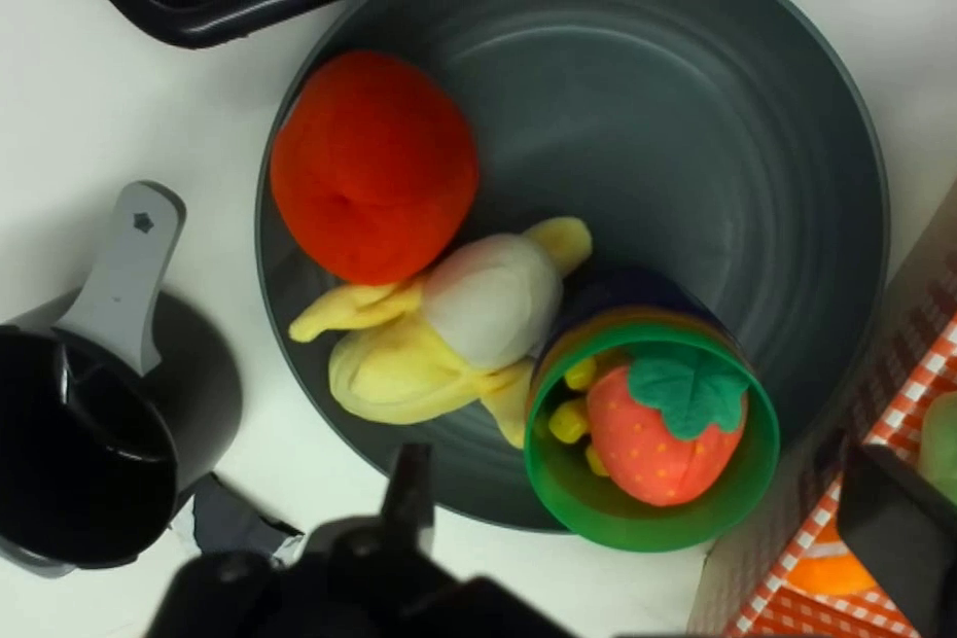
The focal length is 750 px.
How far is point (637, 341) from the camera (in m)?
0.229
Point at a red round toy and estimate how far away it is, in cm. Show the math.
Position in the image: (376, 170)
Edge pixels: (320, 265), (427, 77)
Apparent size = √((427 − 320)² + (265 − 77)²) = 216 px
Real size ≈ 7.8 cm
Distance from the camera = focal length × real size / apparent size = 750 × 7.8 / 216 = 27.1 cm
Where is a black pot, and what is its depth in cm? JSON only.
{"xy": [46, 444], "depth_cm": 37.7}
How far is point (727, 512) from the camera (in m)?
0.246
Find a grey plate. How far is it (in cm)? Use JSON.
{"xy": [648, 62], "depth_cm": 29.5}
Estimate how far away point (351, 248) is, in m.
0.267
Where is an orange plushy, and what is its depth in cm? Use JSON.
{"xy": [661, 454], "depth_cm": 22.7}
